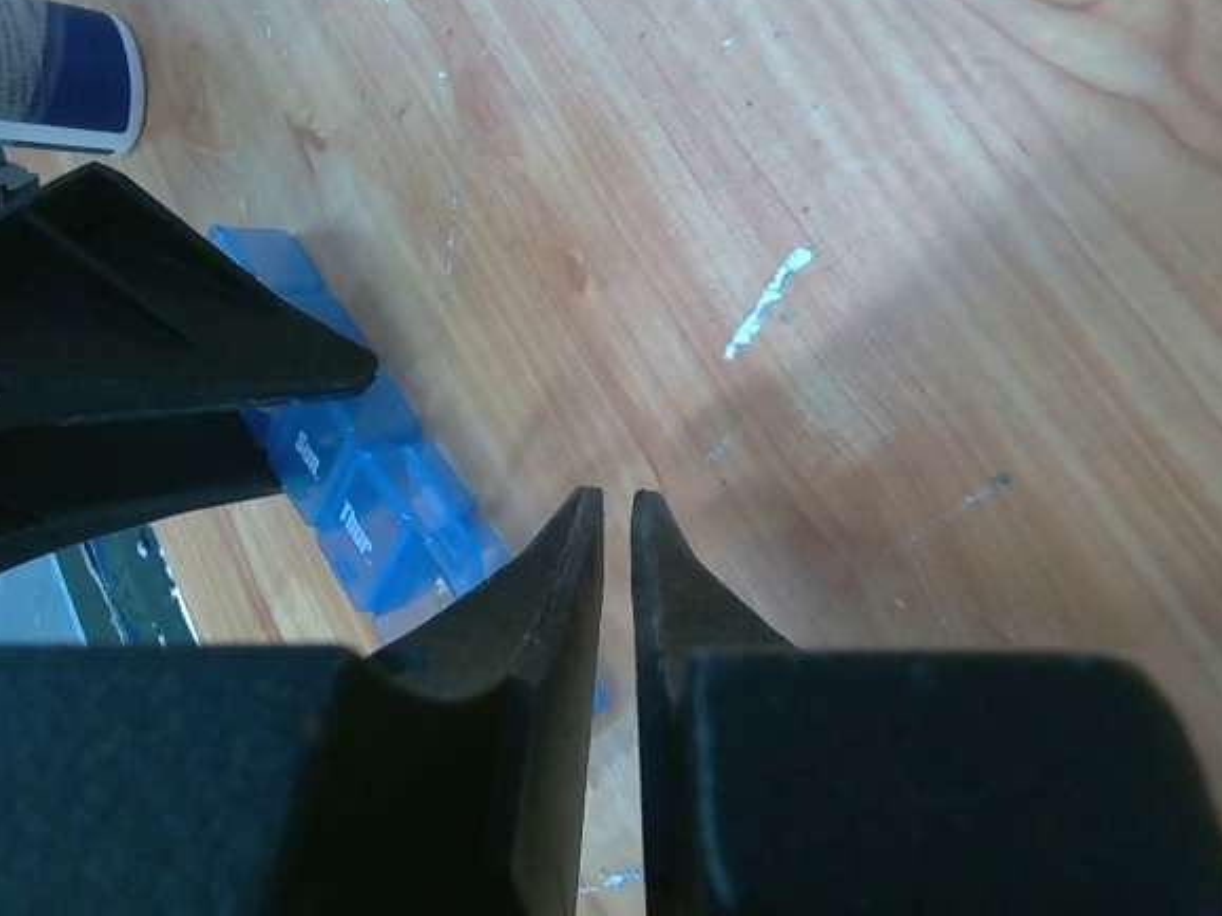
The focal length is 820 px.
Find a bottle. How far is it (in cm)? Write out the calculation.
Location: (64, 87)
Edges: (55, 146), (68, 7)
Apparent span = √((68 - 55)² + (146 - 7)²) = 140 px
True span ≈ 4.7 cm
Depth = focal length × true span / apparent span = 820 × 4.7 / 140 = 27.5 cm
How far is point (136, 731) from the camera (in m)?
0.03
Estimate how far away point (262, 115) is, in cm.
24.9
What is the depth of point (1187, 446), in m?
0.11
